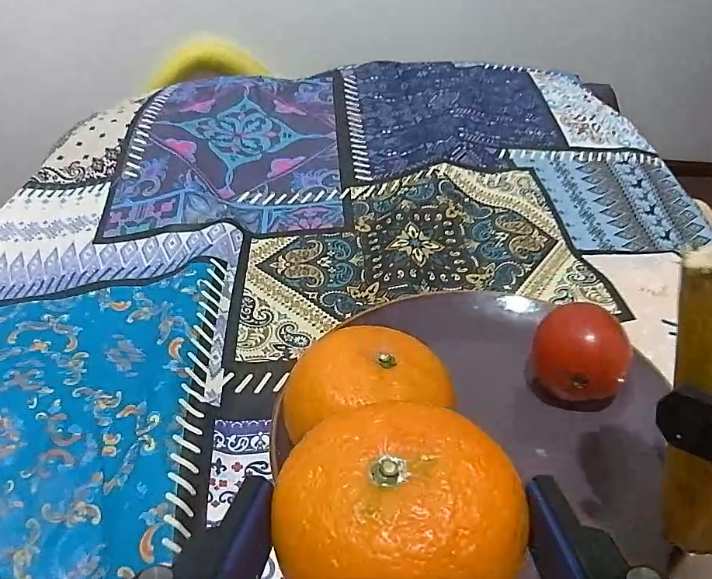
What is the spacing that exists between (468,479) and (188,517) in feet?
0.431

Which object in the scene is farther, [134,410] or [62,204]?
[62,204]

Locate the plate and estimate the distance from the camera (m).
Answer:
(602,458), 0.187 m

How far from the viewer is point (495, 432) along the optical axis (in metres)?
0.205

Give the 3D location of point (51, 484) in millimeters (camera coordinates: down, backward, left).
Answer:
(86, -182, 150)

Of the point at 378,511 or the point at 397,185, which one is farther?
the point at 397,185

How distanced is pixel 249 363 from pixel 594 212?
0.295 m

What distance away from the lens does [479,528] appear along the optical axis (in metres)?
0.086

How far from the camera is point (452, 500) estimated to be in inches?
3.49

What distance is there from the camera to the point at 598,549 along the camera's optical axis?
73mm

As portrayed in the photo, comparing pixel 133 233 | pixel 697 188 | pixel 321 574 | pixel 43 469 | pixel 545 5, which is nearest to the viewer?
pixel 321 574

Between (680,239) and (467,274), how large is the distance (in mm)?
215

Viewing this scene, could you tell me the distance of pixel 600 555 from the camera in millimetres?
70

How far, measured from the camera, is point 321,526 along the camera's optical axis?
0.088 m

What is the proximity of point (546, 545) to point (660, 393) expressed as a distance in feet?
0.527

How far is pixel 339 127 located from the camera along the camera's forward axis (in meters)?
0.447

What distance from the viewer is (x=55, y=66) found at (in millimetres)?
933

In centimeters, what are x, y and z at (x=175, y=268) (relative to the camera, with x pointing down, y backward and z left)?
(-1.7, -30.2, 12.0)
